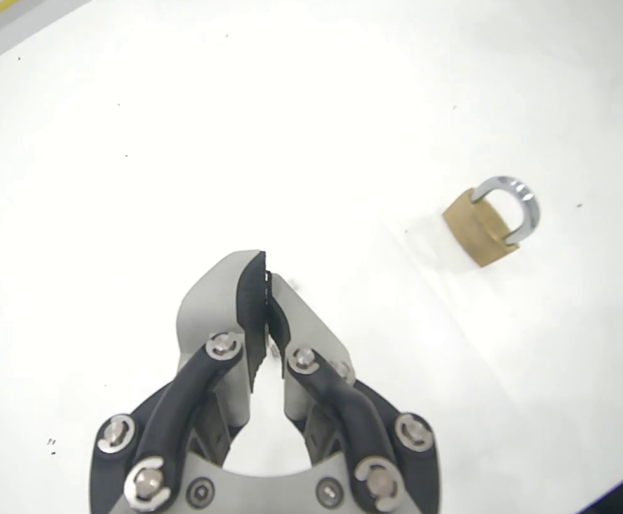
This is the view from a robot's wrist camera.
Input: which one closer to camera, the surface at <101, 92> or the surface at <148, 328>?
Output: The surface at <148, 328>
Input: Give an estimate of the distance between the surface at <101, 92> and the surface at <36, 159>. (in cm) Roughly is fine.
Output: 9 cm
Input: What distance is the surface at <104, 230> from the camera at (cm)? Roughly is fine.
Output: 22 cm
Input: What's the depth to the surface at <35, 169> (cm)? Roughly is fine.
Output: 24 cm
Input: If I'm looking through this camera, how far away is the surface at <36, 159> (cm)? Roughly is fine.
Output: 24 cm
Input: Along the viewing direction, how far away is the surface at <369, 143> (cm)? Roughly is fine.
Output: 24 cm
